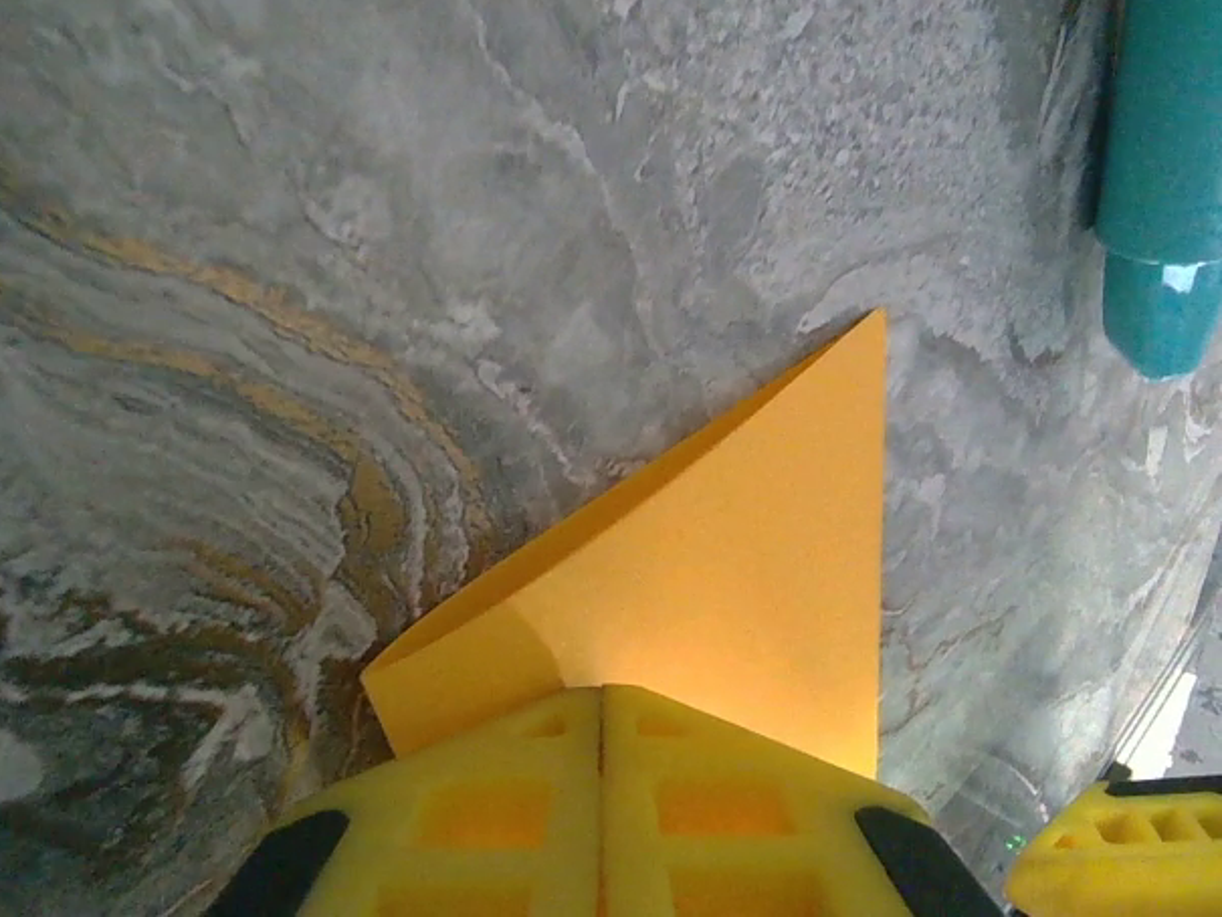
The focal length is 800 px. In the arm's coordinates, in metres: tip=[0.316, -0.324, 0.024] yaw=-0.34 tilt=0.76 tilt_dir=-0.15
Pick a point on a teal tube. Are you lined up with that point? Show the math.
Teal tube: pixel (1162, 188)
Going straight down, the gripper lands at: (552, 700)
Gap right in the picture ≈ 0.150 m
Gap up in the picture ≈ 0.059 m
Picture right, in the arm's axes = (cos(yaw), sin(yaw)) = (cos(-0.34), sin(-0.34)) = (0.943, -0.333)
Picture up, in the arm's axes = (-sin(yaw), cos(yaw)) = (0.333, 0.943)
Move = gap right * picture right + gap up * picture up = 0.150 * (0.943, -0.333) + 0.059 * (0.333, 0.943) = (0.161, 0.006) m
Goal = tip + move = (0.316, -0.324) + (0.161, 0.006) = (0.477, -0.318) m
Length of the move = sqrt(0.161^2 + 0.006^2) = 0.161 m
Lined up (within 0.02 m)? 0.161 >= 0.02, so no
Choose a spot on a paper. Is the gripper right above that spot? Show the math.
Paper: pixel (711, 584)
Going straight down, the gripper lands at: (552, 700)
Gap right in the picture ≈ 0.029 m
Gap up in the picture ≈ 0.006 m
Picture right, in the arm's axes = (cos(yaw), sin(yaw)) = (cos(-0.34), sin(-0.34)) = (0.943, -0.333)
Picture up, in the arm's axes = (-sin(yaw), cos(yaw)) = (0.333, 0.943)
Move = gap right * picture right + gap up * picture up = 0.029 * (0.943, -0.333) + 0.006 * (0.333, 0.943) = (0.029, -0.004) m
Goal = tip + move = (0.316, -0.324) + (0.029, -0.004) = (0.345, -0.328) m
Length of the move = sqrt(0.029^2 + (-0.004)^2) = 0.029 m
Lined up (within 0.02 m)? 0.029 >= 0.02, so no
